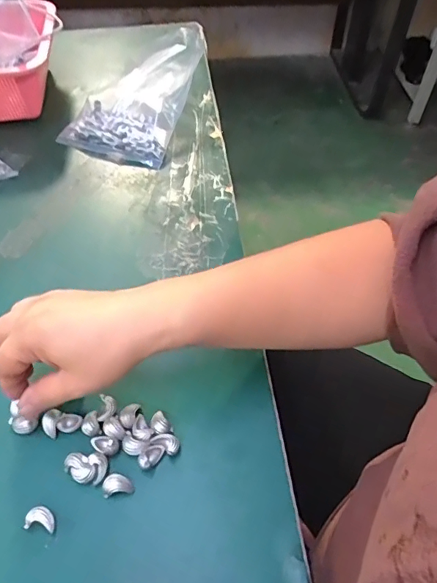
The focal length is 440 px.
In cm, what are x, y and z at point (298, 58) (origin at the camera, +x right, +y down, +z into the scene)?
(36.6, -106.3, 203.1)

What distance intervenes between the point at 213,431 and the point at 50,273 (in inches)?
8.50

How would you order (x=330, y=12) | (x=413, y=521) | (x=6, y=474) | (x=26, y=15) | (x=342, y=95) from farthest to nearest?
(x=342, y=95), (x=330, y=12), (x=26, y=15), (x=6, y=474), (x=413, y=521)

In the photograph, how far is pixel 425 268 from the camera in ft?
0.890

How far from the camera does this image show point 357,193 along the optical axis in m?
1.647

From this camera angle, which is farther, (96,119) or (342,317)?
(96,119)

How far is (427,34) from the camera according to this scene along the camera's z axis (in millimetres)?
1844

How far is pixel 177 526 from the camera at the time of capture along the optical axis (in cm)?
28.6

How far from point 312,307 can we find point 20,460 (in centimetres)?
22.9

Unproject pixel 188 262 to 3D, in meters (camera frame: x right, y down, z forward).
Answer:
(-0.028, -0.028, 0.426)

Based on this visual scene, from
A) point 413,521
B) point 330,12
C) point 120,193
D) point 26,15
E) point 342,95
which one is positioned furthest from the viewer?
point 342,95

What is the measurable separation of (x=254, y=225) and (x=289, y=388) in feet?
3.683

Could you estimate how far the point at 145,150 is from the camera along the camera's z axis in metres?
0.525

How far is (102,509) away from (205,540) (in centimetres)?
7.1

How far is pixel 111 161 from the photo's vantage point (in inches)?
20.95

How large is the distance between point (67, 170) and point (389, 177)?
144.0 centimetres

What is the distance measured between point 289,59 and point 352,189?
0.815 m

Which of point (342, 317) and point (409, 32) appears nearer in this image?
point (342, 317)

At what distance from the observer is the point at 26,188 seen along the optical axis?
1.653 ft

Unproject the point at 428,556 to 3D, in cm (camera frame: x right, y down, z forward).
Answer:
(8.9, 11.2, 18.8)

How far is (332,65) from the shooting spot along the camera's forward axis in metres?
2.017

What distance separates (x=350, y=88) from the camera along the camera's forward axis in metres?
1.978

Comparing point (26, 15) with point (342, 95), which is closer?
point (26, 15)
